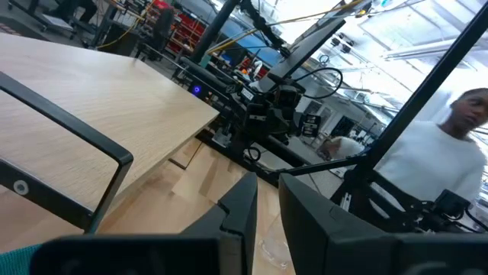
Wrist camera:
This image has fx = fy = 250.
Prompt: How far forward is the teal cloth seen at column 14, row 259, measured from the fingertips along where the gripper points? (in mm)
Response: ~37 mm

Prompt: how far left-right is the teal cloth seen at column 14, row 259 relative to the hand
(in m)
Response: 0.174 m to the left

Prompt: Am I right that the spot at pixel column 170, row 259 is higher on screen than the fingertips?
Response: no

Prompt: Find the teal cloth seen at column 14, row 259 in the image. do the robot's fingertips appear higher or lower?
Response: higher

